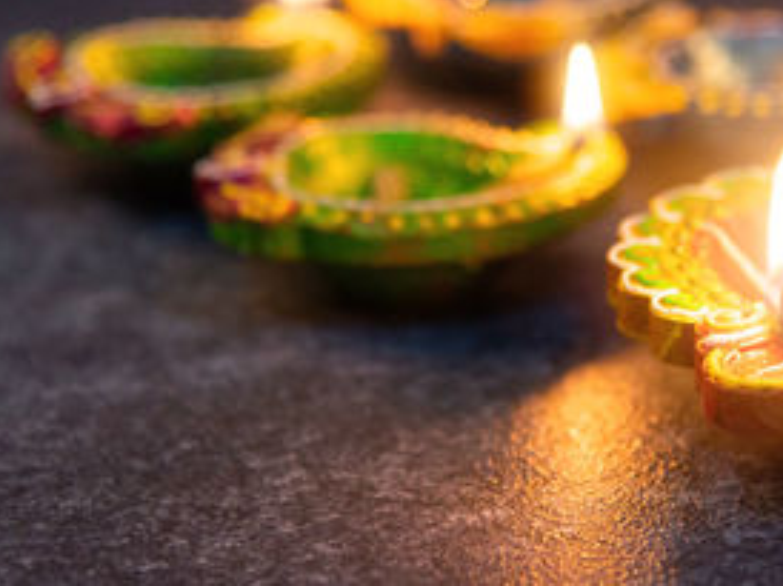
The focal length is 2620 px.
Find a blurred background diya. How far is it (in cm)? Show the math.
Position in the image: (410, 190)
Opposite edges: (210, 212), (627, 161)
Span in pixels = √((627 - 210)² + (212 - 161)²) = 420 px
Actual span ≈ 6.7 cm
Distance = focal length × actual span / span in pixels = 2620 × 6.7 / 420 = 41.8 cm
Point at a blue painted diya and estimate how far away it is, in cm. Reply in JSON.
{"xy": [781, 67], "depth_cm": 49.8}
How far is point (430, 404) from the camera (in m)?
0.393
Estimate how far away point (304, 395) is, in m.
0.397
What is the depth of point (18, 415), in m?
0.393
